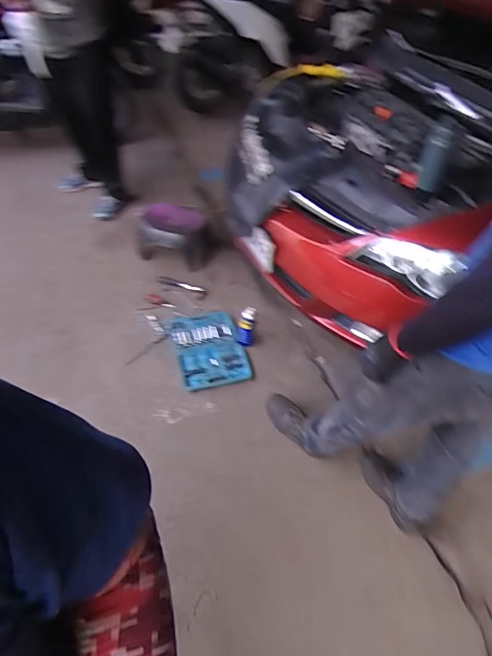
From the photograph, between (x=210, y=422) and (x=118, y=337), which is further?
(x=118, y=337)

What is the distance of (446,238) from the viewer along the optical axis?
1368 millimetres

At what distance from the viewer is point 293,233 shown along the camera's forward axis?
168.2 centimetres

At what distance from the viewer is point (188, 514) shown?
1.431 metres

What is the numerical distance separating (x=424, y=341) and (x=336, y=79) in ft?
5.667

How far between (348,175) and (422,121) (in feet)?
1.675

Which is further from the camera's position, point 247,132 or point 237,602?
point 247,132

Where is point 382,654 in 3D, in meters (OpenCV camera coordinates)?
(0.390, 0.931, 1.241)

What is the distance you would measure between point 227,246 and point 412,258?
990 mm

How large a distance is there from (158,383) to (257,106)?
146.4 cm

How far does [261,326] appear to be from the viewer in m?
1.995

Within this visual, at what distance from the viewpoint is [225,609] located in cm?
129.4

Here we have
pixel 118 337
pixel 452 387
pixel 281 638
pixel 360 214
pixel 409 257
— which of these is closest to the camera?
pixel 452 387

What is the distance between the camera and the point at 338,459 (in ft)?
5.106

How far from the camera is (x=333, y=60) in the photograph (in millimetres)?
2242

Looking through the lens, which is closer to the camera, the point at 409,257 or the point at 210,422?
the point at 409,257

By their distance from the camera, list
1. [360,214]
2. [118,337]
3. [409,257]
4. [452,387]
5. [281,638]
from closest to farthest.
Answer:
[452,387] → [281,638] → [409,257] → [360,214] → [118,337]

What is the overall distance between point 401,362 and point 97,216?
7.428 feet

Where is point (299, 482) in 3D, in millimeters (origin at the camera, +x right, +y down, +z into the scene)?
(187, 542, 1525)

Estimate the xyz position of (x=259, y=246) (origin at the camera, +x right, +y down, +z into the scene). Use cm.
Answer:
(5.4, -33.5, 178.3)

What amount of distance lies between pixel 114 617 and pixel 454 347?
68.6cm

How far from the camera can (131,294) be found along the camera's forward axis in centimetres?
214.2

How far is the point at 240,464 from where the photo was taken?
1.532m
